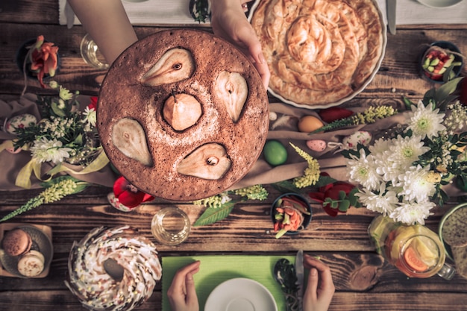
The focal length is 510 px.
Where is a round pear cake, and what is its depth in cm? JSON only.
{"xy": [182, 114], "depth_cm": 73.3}
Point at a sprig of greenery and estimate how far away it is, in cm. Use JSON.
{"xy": [359, 118], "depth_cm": 102.8}
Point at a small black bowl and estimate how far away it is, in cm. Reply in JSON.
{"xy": [305, 216], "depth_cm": 103.2}
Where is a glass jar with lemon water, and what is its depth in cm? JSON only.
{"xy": [410, 248], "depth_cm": 95.1}
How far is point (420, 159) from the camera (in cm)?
81.1
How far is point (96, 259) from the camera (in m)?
0.970
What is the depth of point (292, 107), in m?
1.045
